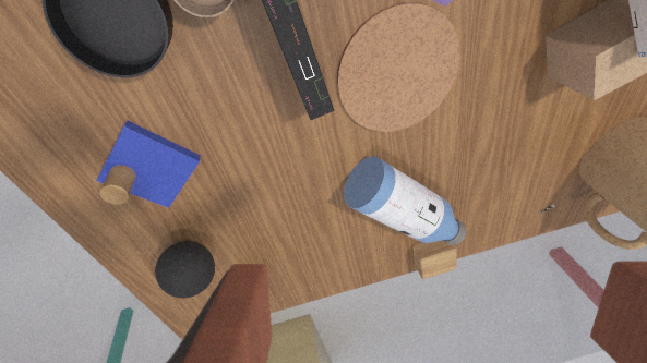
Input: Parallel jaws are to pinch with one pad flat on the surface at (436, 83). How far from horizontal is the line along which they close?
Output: ~90°
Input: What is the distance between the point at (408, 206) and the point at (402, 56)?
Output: ~0.13 m
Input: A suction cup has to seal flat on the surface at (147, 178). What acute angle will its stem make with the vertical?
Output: ~0°
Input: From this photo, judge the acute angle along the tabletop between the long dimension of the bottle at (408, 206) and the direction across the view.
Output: ~38°
